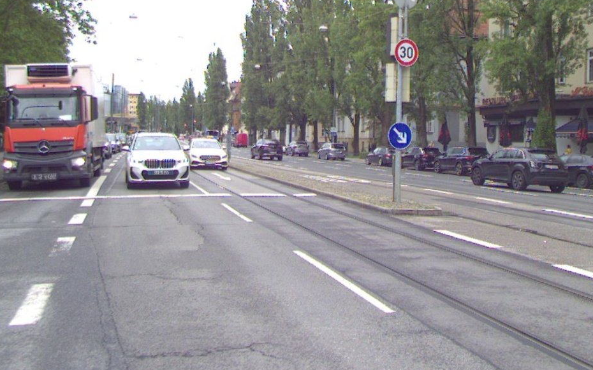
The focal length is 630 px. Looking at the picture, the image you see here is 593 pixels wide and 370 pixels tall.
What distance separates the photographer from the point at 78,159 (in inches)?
714

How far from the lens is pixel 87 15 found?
1468 inches

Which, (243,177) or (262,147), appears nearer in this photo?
(243,177)

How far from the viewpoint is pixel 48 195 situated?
48.3ft

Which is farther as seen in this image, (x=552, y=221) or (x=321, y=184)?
(x=321, y=184)

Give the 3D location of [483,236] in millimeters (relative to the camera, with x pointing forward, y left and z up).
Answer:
(9869, -2862, -749)

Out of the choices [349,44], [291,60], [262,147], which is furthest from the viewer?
[291,60]

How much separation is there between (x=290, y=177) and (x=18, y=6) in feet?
86.8

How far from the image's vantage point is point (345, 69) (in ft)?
201

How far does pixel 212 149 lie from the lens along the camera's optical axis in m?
30.1

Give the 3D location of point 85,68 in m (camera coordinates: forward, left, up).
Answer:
(19.72, 6.77, 3.59)

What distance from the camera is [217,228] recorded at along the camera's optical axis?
9961 millimetres

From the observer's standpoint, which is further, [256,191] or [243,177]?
[243,177]

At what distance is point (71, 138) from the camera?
17.9m

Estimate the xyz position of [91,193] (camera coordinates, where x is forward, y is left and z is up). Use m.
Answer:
(15.19, 5.01, -0.21)

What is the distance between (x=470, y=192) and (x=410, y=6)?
28867 millimetres

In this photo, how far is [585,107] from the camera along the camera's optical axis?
1662 inches

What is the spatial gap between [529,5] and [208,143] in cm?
1964

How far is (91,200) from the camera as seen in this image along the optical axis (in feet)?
44.3

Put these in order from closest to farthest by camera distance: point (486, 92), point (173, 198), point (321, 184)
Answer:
point (173, 198) < point (321, 184) < point (486, 92)

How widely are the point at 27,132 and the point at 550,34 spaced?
101ft

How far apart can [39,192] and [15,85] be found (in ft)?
12.7

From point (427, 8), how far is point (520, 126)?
17.4 meters
